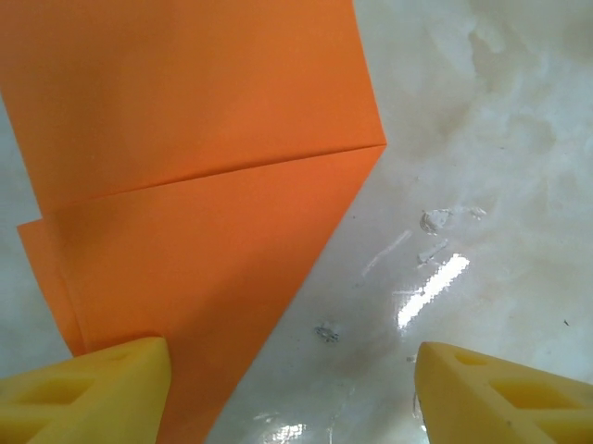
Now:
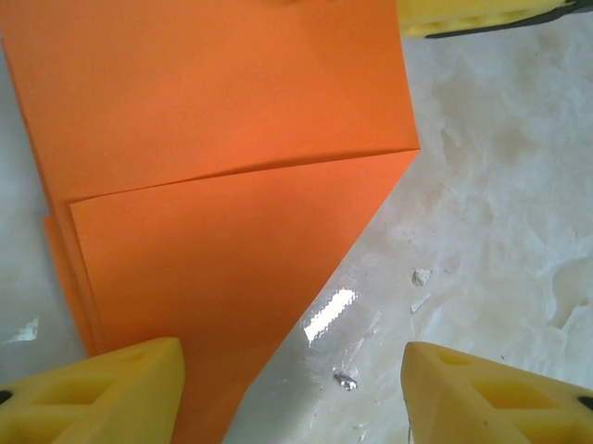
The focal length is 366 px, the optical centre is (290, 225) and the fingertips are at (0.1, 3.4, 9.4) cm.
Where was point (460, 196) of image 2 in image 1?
[498, 117]
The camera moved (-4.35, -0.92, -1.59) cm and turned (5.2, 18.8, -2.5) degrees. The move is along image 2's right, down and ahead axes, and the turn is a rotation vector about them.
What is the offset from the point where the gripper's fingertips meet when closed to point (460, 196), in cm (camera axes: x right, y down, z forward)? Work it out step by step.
In image 1: (498, 117)
Lens distortion: small
With the camera's turn undone = (498, 117) rotated by (-5.2, -18.8, 2.5) degrees = (361, 168)
Disparity in x = 361 - 460 = -99 px
Pixels from centre = 361 - 290 = 71 px
Depth = (focal length * move right - pixels from centre * move ahead) / disparity = (366 * (-4.35) - 71 * (-1.59)) / (-99) = (-1592.1 - (-112.89)) / (-99) = -1479.21 / (-99) = 14.9 cm
Right of the camera = (x - centre x) * depth / focal length = (460 - 290) * 14.9 / 366 = 6.9 cm
Down from the camera = (y - centre y) * depth / focal length = (196 - 225) * 14.9 / 366 = -1.2 cm
Offset = (right, down, depth) - fingertips = (6.9, -1.2, 14.9) - (0.1, 3.4, 9.4) = (6.8, -4.6, 5.5) cm
Would the fingertips close on that exact spot? no
